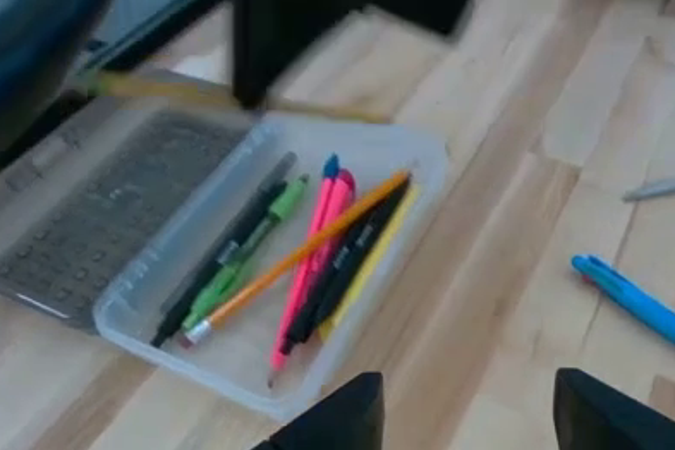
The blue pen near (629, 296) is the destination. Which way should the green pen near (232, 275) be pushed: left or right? right
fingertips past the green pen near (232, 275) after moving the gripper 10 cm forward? no
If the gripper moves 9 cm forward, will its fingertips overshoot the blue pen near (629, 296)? no
